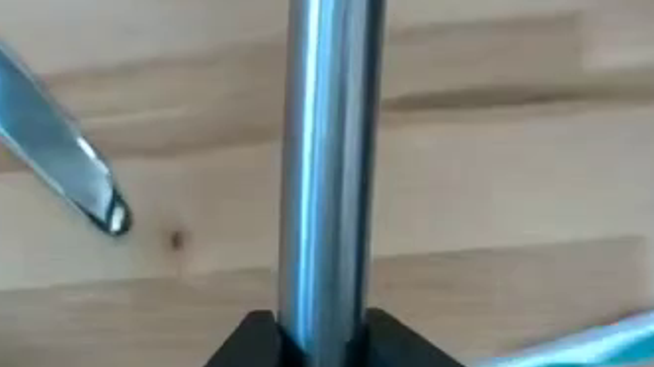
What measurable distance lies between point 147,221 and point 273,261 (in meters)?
0.036

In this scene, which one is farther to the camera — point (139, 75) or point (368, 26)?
point (139, 75)

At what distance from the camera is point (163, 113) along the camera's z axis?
0.549 feet

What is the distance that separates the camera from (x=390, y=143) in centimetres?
17.2

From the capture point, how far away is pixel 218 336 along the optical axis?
0.568 feet

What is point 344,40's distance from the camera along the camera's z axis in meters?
0.091

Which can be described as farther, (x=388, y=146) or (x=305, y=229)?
(x=388, y=146)

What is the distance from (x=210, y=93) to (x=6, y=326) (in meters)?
0.086

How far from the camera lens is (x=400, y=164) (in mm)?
173

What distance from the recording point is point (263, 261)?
0.172 meters

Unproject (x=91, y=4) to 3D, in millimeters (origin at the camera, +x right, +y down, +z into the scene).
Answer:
(-61, -46, 164)

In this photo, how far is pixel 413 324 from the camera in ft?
0.580

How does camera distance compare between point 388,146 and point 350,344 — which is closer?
point 350,344

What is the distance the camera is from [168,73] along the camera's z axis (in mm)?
167

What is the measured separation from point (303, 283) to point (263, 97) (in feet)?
0.282

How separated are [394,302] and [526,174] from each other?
49 mm

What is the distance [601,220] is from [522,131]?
0.032 meters

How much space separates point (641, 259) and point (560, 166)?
34 millimetres

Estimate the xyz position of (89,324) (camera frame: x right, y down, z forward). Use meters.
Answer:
(-0.066, 0.039, 0.170)

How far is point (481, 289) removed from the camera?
0.581 feet

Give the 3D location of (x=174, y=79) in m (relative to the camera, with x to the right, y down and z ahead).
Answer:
(-0.040, -0.027, 0.167)
